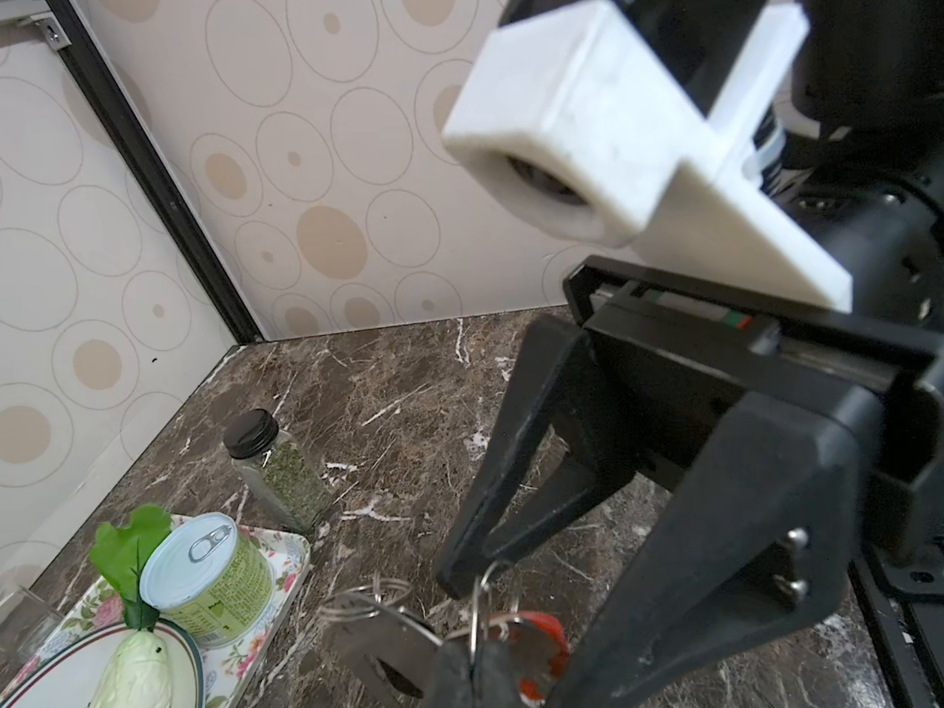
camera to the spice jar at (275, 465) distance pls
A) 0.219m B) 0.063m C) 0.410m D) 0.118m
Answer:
C)
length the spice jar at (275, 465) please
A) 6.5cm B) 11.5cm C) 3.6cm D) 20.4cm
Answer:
B)
